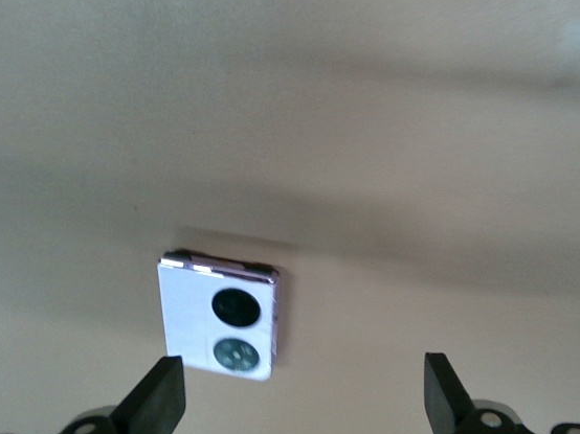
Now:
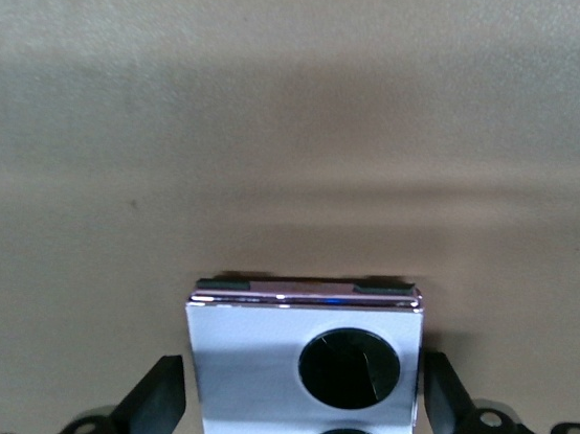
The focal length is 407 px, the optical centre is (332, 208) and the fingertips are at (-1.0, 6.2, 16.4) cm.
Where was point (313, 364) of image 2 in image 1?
[219, 303]
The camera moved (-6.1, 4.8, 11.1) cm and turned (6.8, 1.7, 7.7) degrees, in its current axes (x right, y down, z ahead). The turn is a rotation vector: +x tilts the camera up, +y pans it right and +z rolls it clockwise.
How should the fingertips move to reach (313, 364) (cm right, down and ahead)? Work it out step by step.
Same point in image 1: (219, 303)
Lens distortion: small
Without the rotation = (219, 303) rotated by (-6.8, -1.7, -7.7) degrees = (219, 373)
Parallax in x = 219 - 313 = -94 px
Pixels from centre = 219 - 332 = -113 px
Depth = (focal length * move right - pixels from centre * move ahead) / parallax = (407 * (-6.1) - (-113) * 11.1) / (-94) = (-2482.7 - (-1254.3)) / (-94) = -1228.4 / (-94) = 13.1 cm
Right of the camera = (x - centre x) * depth / focal length = (313 - 332) * 13.1 / 407 = -0.6 cm
Down from the camera = (y - centre y) * depth / focal length = (364 - 208) * 13.1 / 407 = 5.0 cm
Offset = (right, down, depth) - fingertips = (-0.6, 5.0, 13.1) - (-1.0, 6.2, 16.4) = (0.4, -1.2, -3.3) cm
If I closed now, would that point be between the fingertips? maybe
